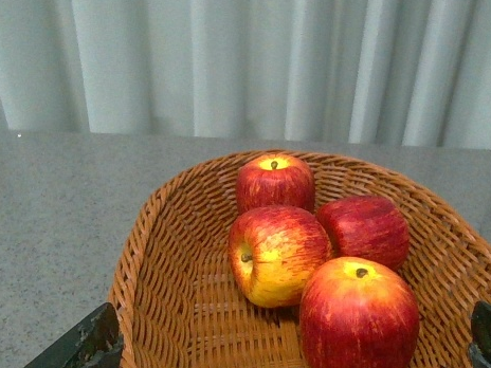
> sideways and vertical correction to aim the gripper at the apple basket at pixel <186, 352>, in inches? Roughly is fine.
left 2 inches and down 5 inches
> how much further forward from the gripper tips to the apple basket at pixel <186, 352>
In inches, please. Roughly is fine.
approx. 4 inches
